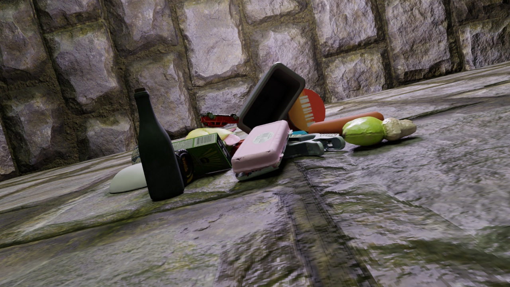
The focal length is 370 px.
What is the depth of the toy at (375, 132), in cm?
59.9
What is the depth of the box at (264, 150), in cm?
63.1
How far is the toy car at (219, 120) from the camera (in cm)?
87.4
